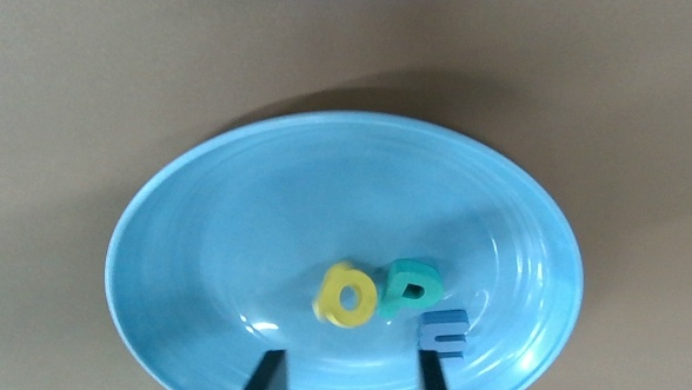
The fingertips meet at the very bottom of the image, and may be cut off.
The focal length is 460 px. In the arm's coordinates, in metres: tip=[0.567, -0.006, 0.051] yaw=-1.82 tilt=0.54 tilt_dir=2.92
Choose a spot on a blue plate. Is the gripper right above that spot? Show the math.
Blue plate: pixel (226, 244)
Where the gripper would land: (354, 284)
Offset right in the image ≈ -0.052 m
Offset up in the image ≈ 0.020 m
Image right, in the arm's axes = (cos(yaw), sin(yaw)) = (cos(-1.82), sin(-1.82)) = (-0.247, -0.969)
Image up, in the arm's axes = (-sin(yaw), cos(yaw)) = (0.969, -0.247)
Move = offset right · image right + offset up · image up = -0.052 · (-0.247, -0.969) + 0.020 · (0.969, -0.247) = (0.032, 0.045) m
Goal = tip + move = (0.567, -0.006) + (0.032, 0.045) = (0.599, 0.039) m
Length of the move = √(0.032² + 0.045²) = 0.055 m
Lined up (within 0.02 m)? 0.055 ≥ 0.02, so no
